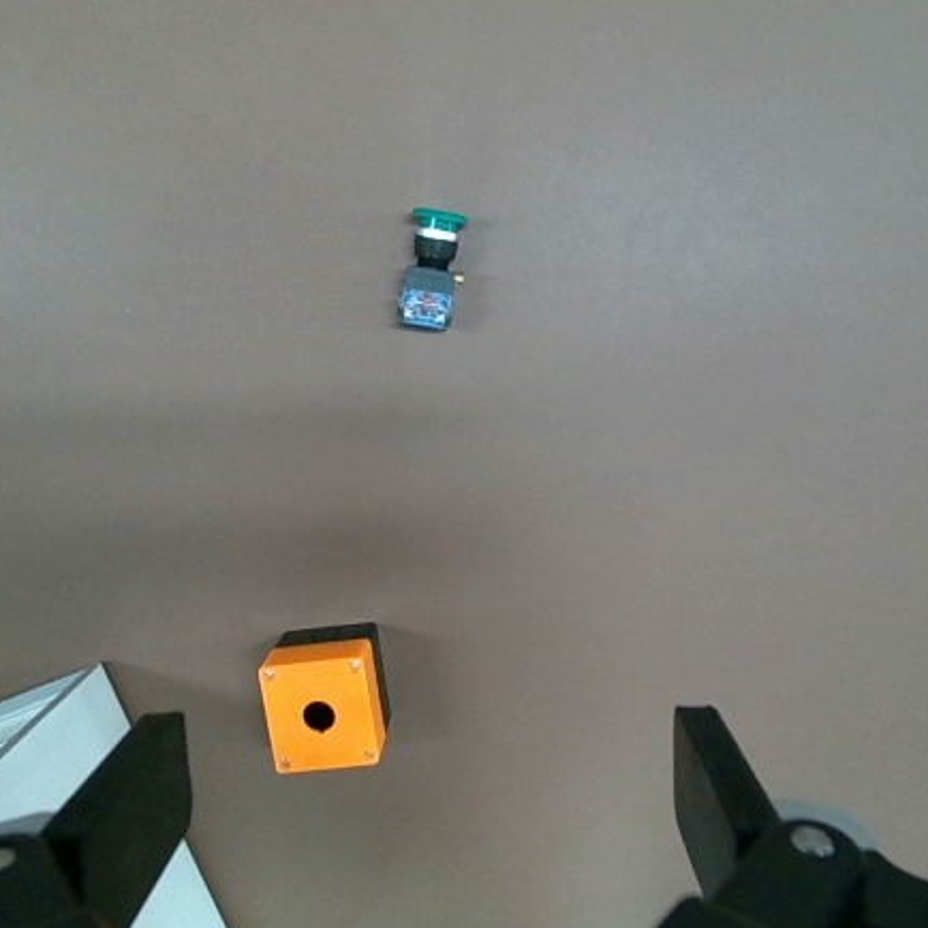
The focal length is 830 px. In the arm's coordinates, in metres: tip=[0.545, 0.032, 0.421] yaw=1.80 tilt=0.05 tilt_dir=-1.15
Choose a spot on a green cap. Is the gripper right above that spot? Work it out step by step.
Green cap: at (430, 217)
Going straight down, the gripper lands at: (497, 430)
Error right in the picture: about -0.042 m
Error up in the picture: about 0.147 m
Picture right, in the arm's axes = (cos(yaw), sin(yaw)) = (cos(1.80), sin(1.80)) = (-0.227, 0.974)
Picture up, in the arm's axes = (-sin(yaw), cos(yaw)) = (-0.974, -0.227)
Move = error right * picture right + error up * picture up = -0.042 * (-0.227, 0.974) + 0.147 * (-0.974, -0.227) = (-0.134, -0.074) m
New position = tip + move = (0.545, 0.032) + (-0.134, -0.074) = (0.411, -0.042) m
Distance to move = sqrt((-0.134)^2 + (-0.074)^2) = 0.153 m
Lined up (within 0.02 m)? 0.153 >= 0.02, so no
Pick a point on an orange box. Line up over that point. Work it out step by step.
Orange box: at (326, 706)
Going straight down, the gripper lands at: (497, 430)
Error right in the picture: about -0.118 m
Error up in the picture: about -0.185 m
Picture right, in the arm's axes = (cos(yaw), sin(yaw)) = (cos(1.80), sin(1.80)) = (-0.227, 0.974)
Picture up, in the arm's axes = (-sin(yaw), cos(yaw)) = (-0.974, -0.227)
Move = error right * picture right + error up * picture up = -0.118 * (-0.227, 0.974) + (-0.185) * (-0.974, -0.227) = (0.207, -0.073) m
New position = tip + move = (0.545, 0.032) + (0.207, -0.073) = (0.752, -0.041) m
Distance to move = sqrt(0.207^2 + (-0.073)^2) = 0.219 m
Lined up already (within 0.02 m)? 0.219 >= 0.02, so no
